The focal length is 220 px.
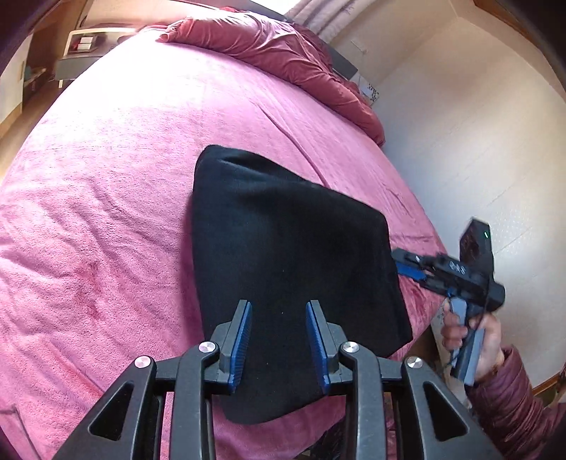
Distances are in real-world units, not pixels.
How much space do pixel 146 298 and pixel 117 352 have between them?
0.057m

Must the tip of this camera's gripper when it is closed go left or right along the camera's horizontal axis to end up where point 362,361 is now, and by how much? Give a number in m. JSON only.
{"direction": "right", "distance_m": 0.032}

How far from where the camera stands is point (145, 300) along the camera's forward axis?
0.162 metres

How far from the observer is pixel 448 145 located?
1.403 metres

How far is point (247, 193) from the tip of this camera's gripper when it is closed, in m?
0.112

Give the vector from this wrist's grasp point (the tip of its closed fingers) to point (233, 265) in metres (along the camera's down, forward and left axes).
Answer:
(-0.020, 0.039, 0.035)

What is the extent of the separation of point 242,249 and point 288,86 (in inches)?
40.52

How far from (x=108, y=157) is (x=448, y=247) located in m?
2.208

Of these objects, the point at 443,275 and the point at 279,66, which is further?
the point at 279,66

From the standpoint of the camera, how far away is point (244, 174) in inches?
8.02

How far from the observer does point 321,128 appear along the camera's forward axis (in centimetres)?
67.5

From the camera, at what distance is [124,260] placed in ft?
0.539

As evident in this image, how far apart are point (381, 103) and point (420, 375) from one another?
9.041ft

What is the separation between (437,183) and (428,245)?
4.115 feet

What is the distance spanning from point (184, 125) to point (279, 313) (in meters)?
0.317

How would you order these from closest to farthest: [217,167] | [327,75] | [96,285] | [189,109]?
[96,285], [217,167], [189,109], [327,75]

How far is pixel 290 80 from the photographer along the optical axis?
2.902ft

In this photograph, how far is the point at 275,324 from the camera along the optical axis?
167 mm

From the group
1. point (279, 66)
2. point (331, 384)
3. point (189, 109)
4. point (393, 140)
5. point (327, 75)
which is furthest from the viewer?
point (393, 140)

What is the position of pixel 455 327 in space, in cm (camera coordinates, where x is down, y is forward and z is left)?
(10.8, 20.3, -23.8)

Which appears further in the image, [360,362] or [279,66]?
[279,66]

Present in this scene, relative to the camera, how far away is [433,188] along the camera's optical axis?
1.595 metres

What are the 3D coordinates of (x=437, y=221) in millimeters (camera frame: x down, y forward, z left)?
(-233, 1600, -1468)

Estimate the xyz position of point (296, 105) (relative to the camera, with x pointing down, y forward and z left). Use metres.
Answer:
(-0.525, 0.682, -0.069)

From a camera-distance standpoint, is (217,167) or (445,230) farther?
(445,230)

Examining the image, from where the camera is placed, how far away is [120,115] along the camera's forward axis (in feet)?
0.755

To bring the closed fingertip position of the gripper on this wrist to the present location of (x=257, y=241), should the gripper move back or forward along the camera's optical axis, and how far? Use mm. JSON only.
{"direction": "forward", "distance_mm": 55}
